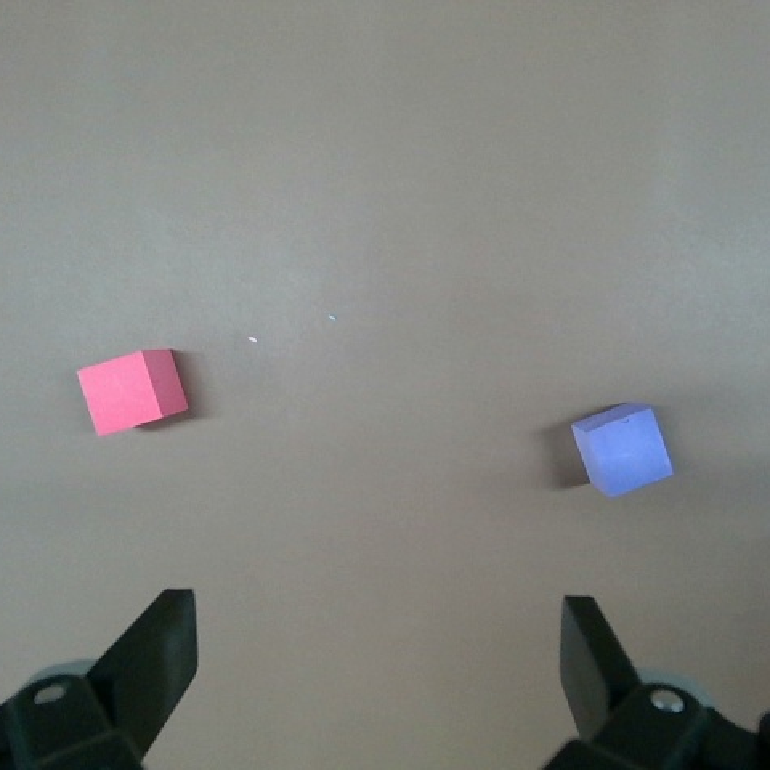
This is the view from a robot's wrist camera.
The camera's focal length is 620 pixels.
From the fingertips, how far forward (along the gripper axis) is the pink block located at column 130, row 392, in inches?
Around 14.2 in to go.
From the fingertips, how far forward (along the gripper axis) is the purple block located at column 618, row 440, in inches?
Around 14.1 in to go.
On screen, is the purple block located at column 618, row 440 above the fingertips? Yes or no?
Yes.
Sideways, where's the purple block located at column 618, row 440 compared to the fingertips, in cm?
About 17.7 cm right, I think.
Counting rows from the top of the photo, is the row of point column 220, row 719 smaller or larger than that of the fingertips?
The row number is larger for point column 220, row 719.
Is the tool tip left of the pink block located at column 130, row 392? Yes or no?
no
